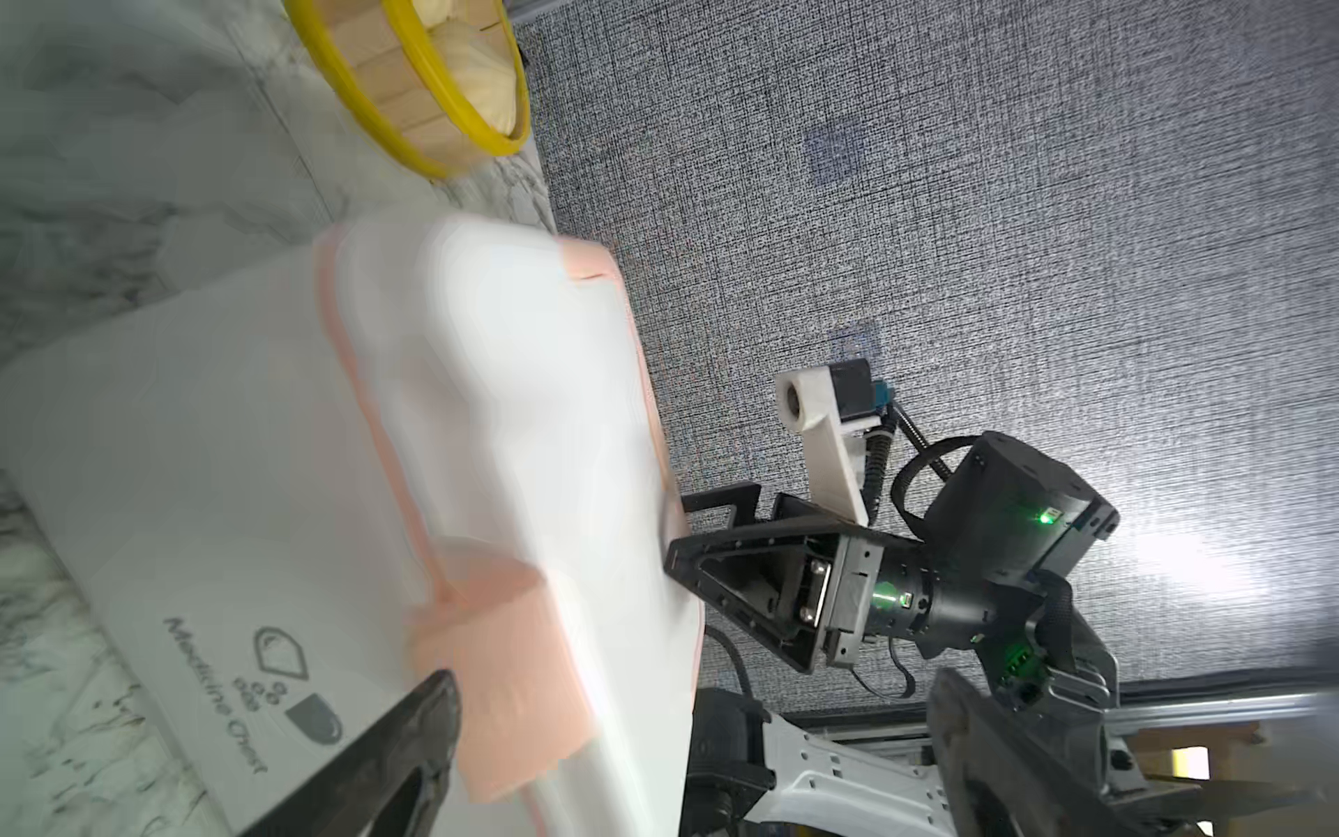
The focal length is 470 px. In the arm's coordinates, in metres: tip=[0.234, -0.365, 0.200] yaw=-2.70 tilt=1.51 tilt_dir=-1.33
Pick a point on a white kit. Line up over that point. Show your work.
White kit: pixel (291, 450)
Spot straight below the gripper: (39, 783)
Error right in the picture ≈ -0.048 m, after correcting for the viewing angle (in raw pixels, the point is right of the landing spot)
Error up in the picture ≈ 0.046 m
Picture right, in the arm's axes = (cos(yaw), sin(yaw)) = (cos(-2.70), sin(-2.70)) = (-0.904, -0.427)
Picture up, in the arm's axes = (-sin(yaw), cos(yaw)) = (0.427, -0.904)
Move = error right × picture right + error up × picture up = -0.048 × (-0.904, -0.427) + 0.046 × (0.427, -0.904) = (0.063, -0.021) m
Goal = tip + move = (0.234, -0.365) + (0.063, -0.021) = (0.297, -0.386) m
Distance to move = √(0.063² + (-0.021)²) = 0.066 m
Lined up before the move (within 0.02 m)? 0.066 ≥ 0.02, so no
